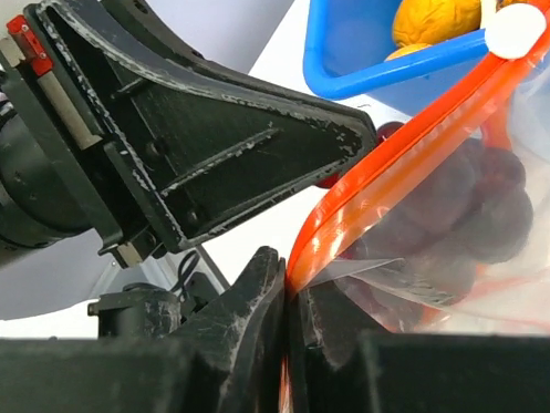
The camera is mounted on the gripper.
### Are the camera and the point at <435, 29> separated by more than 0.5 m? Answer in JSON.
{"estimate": false}

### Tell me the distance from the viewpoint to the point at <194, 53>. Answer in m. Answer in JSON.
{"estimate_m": 0.206}

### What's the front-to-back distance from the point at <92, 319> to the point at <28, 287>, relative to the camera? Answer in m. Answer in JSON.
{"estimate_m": 0.261}

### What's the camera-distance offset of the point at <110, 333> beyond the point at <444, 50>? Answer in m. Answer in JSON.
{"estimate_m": 0.130}

